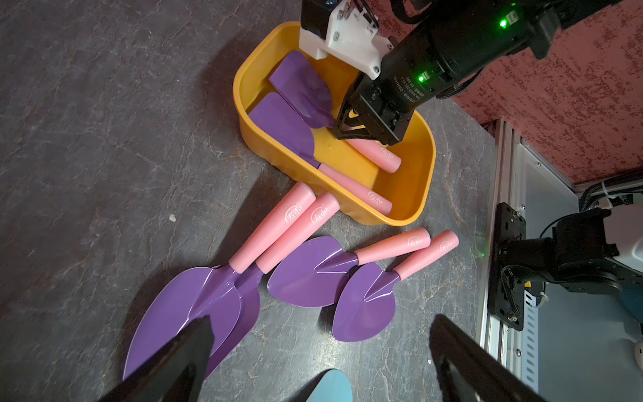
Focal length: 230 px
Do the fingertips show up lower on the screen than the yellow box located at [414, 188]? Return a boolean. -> True
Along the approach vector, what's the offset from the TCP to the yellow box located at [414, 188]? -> Roughly 20.6 centimetres
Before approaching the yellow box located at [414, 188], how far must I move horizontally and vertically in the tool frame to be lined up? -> Right: 12.4 centimetres and down: 3.2 centimetres
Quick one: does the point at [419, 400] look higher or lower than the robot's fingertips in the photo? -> Lower
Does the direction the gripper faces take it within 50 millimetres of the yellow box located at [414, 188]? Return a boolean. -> False
